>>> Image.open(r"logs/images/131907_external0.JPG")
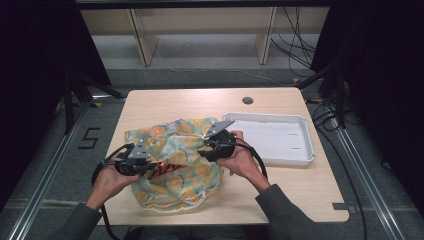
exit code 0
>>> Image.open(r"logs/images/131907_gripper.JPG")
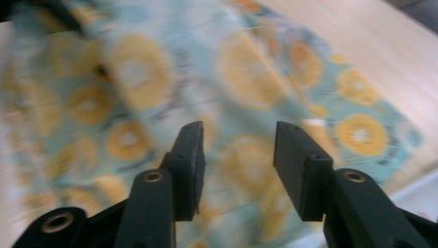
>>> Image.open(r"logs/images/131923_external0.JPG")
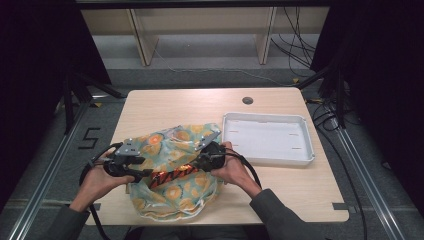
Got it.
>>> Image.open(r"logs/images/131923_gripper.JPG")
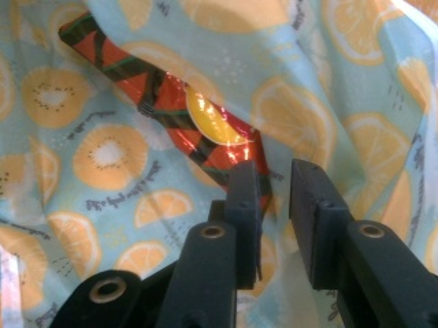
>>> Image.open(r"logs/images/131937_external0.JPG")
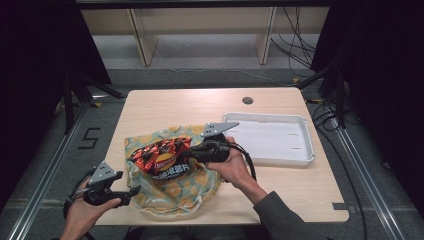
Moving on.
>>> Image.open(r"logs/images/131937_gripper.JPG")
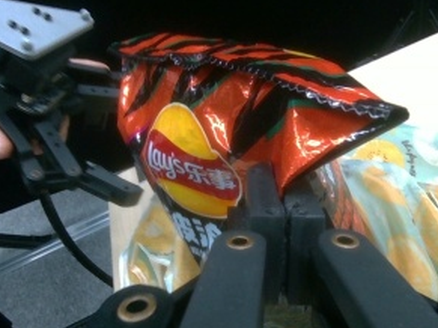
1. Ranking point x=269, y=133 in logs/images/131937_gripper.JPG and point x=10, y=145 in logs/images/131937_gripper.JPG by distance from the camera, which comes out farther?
Comparing how far point x=269, y=133 in logs/images/131937_gripper.JPG and point x=10, y=145 in logs/images/131937_gripper.JPG are from the camera, the farther is point x=10, y=145 in logs/images/131937_gripper.JPG.
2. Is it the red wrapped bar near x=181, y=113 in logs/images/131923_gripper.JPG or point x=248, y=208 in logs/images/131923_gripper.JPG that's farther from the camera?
For the red wrapped bar near x=181, y=113 in logs/images/131923_gripper.JPG versus point x=248, y=208 in logs/images/131923_gripper.JPG, the deeper object is the red wrapped bar near x=181, y=113 in logs/images/131923_gripper.JPG.
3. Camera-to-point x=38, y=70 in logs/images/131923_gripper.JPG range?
The camera sees point x=38, y=70 in logs/images/131923_gripper.JPG at a depth of 0.21 meters.
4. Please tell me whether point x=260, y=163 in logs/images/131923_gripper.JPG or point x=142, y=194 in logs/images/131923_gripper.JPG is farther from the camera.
Ranking point x=260, y=163 in logs/images/131923_gripper.JPG and point x=142, y=194 in logs/images/131923_gripper.JPG by depth, the farther comes out as point x=142, y=194 in logs/images/131923_gripper.JPG.
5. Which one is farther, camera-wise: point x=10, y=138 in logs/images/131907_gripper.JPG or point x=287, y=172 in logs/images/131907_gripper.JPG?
Between point x=10, y=138 in logs/images/131907_gripper.JPG and point x=287, y=172 in logs/images/131907_gripper.JPG, the one lying at greater depth is point x=10, y=138 in logs/images/131907_gripper.JPG.
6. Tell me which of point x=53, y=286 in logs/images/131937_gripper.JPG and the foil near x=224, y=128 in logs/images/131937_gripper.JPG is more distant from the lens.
Between point x=53, y=286 in logs/images/131937_gripper.JPG and the foil near x=224, y=128 in logs/images/131937_gripper.JPG, the greater distance from the camera belongs to point x=53, y=286 in logs/images/131937_gripper.JPG.
